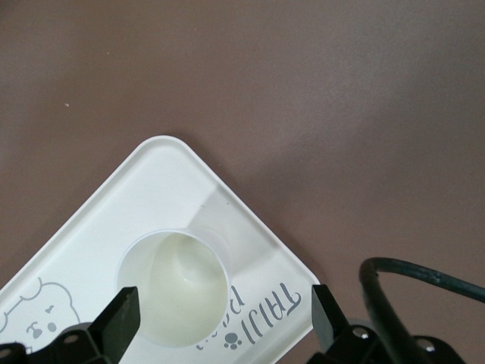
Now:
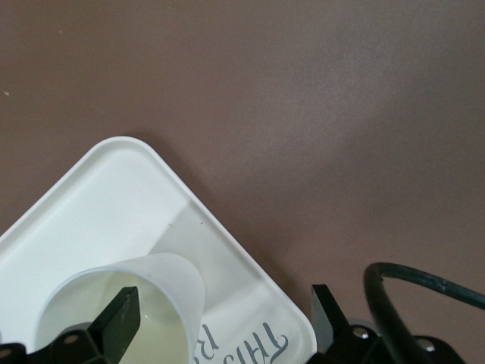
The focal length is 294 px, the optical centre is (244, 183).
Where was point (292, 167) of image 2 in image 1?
[299, 155]
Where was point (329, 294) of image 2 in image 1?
on the gripper
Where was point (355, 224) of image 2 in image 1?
[353, 200]
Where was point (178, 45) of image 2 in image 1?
[203, 59]
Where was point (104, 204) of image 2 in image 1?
[148, 191]
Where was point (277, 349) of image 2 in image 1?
[292, 304]
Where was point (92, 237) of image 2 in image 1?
[139, 218]
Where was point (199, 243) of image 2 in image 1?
[226, 220]
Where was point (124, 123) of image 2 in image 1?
[162, 125]
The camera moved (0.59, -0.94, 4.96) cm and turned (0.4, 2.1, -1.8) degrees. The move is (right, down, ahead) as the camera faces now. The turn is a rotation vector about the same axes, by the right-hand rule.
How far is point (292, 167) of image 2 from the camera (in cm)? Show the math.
Same point in image 1: (299, 155)
Lens distortion: small
Corrected for the turn = (299, 155) rotated by (-0.4, -2.1, 1.8) degrees = (289, 159)
Parallax in y = 159 - 167 = -8 px, too small to triangulate
Depth ≈ 21.5 cm
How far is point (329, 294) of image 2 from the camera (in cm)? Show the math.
Same point in image 1: it moves with the camera, so can't triangulate
Depth ≈ 13.4 cm
